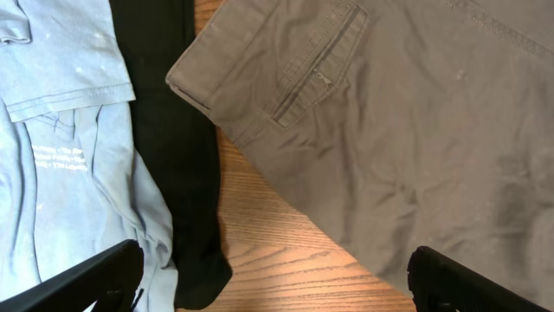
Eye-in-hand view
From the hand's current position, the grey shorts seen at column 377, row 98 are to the right.
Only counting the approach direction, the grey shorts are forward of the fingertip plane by 20.8 centimetres.
